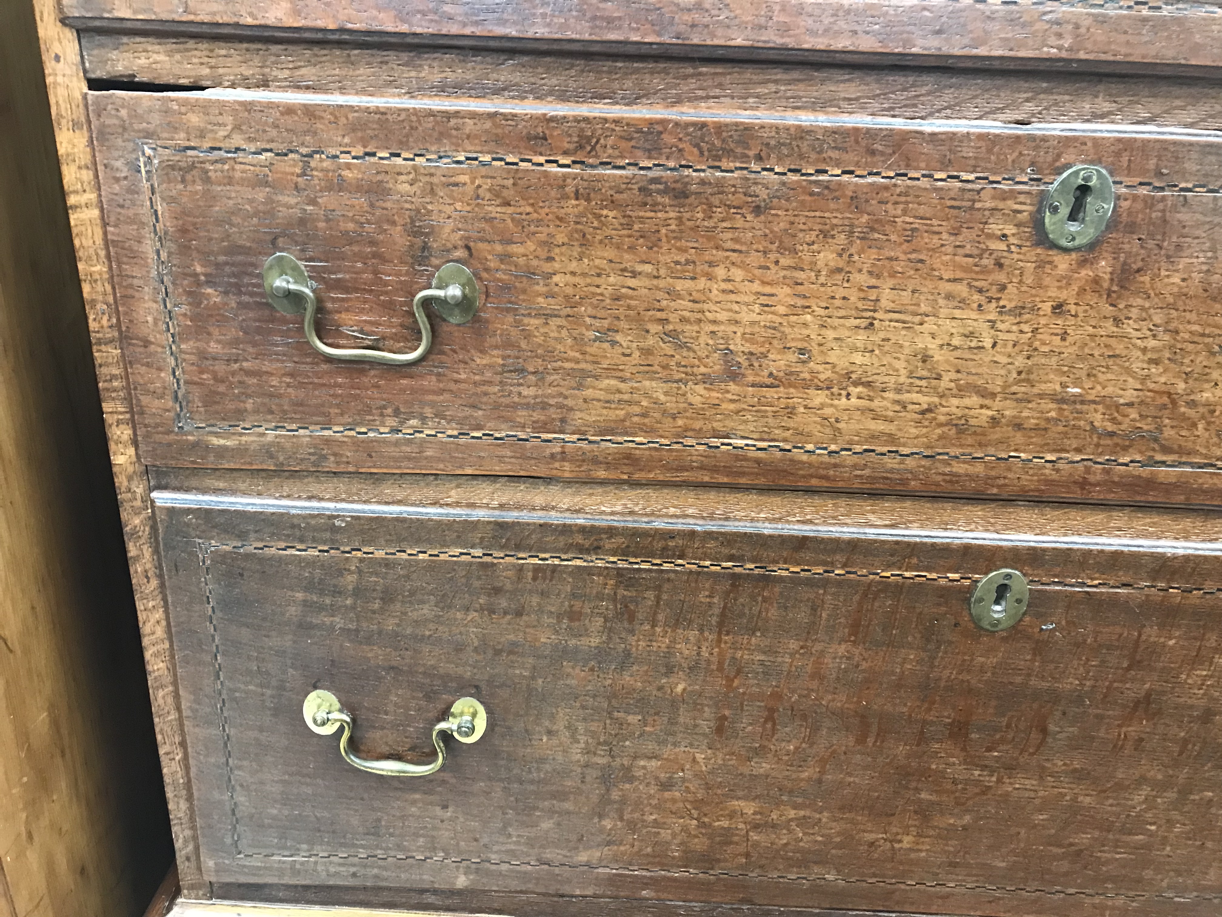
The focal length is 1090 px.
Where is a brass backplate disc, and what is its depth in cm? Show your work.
Pixel: (1078, 207)
Edges: (1057, 247), (1099, 166)
Apparent span = sqrt((1099 - 1057)^2 + (247 - 166)^2) = 91 px
Real span: about 4.6 cm
Depth = focal length * real span / apparent span = 1090 * 4.6 / 91 = 55.1 cm
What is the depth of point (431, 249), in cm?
56.5
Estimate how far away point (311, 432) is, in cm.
60.5
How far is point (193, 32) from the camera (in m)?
0.539
